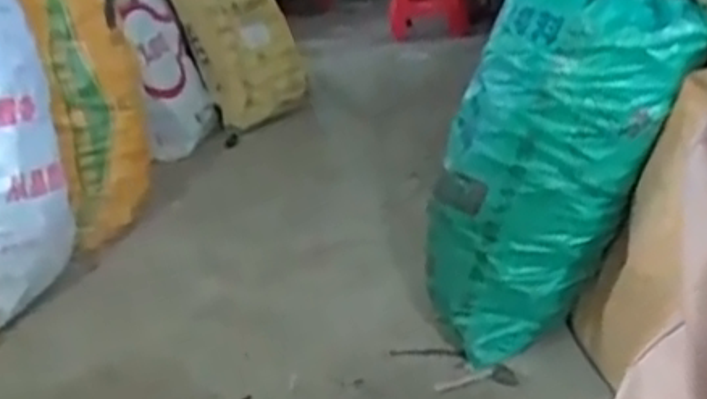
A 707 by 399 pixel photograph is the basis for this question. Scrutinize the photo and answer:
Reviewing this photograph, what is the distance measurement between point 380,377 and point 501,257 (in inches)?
13.36

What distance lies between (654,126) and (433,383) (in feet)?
2.123

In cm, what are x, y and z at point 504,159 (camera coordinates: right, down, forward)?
(29.0, -7.8, 181.2)

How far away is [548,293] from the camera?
1889mm

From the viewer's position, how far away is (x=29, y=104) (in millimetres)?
2235

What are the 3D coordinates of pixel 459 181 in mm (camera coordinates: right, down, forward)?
(210, -35, 1870)

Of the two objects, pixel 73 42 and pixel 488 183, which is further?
pixel 73 42

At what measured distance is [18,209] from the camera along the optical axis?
2.244 m

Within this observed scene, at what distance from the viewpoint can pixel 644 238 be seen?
1.694 m

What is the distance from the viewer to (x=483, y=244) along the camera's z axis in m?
1.850

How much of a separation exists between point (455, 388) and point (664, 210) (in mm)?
517

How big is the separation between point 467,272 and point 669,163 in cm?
44.0

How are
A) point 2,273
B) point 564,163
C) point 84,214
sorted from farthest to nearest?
point 84,214, point 2,273, point 564,163

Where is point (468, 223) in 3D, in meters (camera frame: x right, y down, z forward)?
(0.225, 0.047, 1.838)

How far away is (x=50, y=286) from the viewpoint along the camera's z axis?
2337 mm

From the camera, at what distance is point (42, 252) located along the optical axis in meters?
2.281

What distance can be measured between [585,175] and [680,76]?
9.64 inches

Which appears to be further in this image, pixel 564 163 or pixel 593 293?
pixel 593 293

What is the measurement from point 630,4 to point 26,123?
1.378 m

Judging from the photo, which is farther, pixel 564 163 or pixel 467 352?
pixel 467 352

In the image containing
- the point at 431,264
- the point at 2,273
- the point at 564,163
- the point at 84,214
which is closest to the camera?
the point at 564,163

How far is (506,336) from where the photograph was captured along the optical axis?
74.68 inches

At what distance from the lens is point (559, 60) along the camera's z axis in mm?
1708
